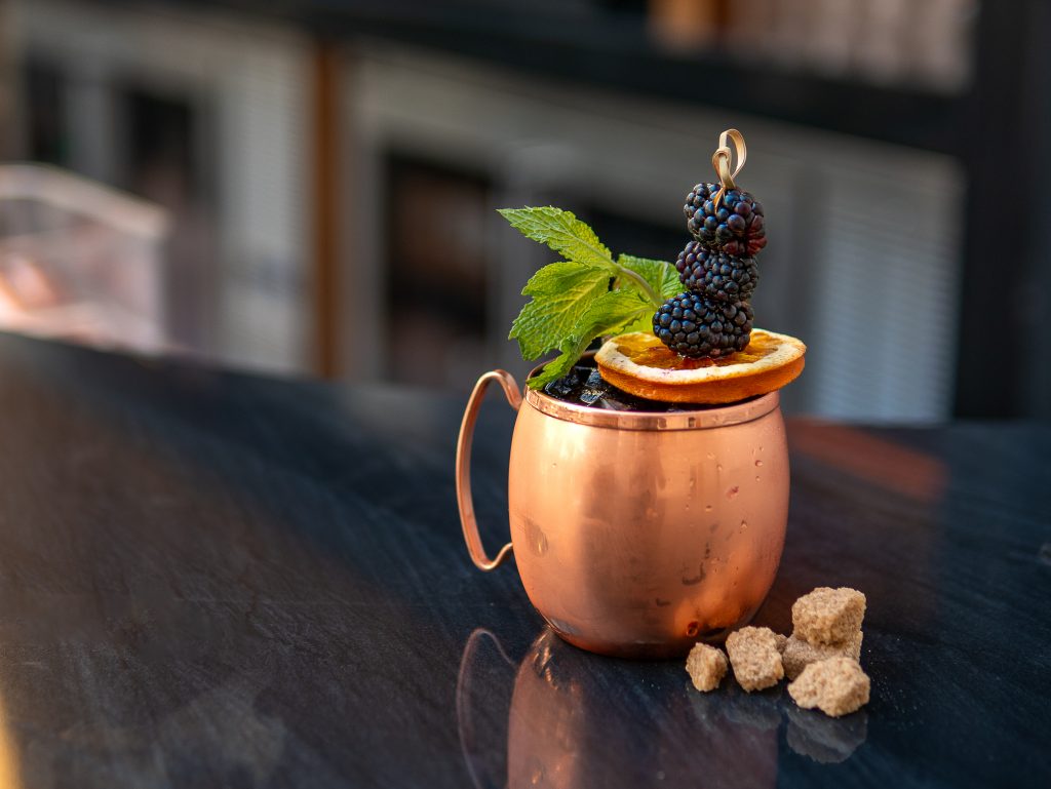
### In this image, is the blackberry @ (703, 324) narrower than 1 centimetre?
no

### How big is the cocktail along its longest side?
I make the cocktail about 19 centimetres.

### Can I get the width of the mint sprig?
Roughly 5 centimetres.

